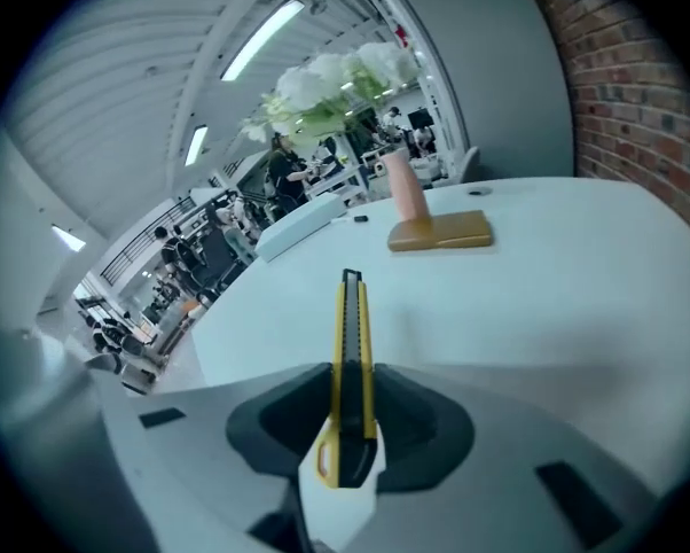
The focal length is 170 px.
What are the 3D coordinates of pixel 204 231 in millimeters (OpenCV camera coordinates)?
(-3389, -1085, 3505)

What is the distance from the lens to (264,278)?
0.465 metres

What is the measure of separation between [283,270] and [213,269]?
68.53 inches

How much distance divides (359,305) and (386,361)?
0.218ft

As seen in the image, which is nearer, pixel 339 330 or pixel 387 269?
pixel 339 330

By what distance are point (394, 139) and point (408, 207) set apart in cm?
472.7

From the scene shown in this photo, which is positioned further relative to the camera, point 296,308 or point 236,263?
point 236,263

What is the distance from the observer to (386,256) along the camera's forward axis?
26.8 centimetres

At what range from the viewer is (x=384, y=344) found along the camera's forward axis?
0.528ft

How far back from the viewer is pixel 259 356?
23.4 cm

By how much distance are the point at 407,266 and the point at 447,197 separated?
235 mm

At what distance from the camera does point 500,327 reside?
0.370ft

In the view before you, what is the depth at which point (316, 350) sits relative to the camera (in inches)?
7.71

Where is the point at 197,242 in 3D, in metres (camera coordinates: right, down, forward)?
(-3.560, -0.813, 3.475)

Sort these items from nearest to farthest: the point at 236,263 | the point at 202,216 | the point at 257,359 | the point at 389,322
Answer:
the point at 389,322, the point at 257,359, the point at 236,263, the point at 202,216

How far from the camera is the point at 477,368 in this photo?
10.2cm

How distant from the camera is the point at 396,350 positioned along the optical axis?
0.493 feet

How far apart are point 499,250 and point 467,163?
0.402 m

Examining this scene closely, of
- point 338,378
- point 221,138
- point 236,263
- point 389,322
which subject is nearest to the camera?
point 338,378

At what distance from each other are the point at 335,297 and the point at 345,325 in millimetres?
136

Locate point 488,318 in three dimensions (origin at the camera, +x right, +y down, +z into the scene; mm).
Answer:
(128, 38, 125)

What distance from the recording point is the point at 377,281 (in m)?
0.236

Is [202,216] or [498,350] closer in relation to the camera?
[498,350]
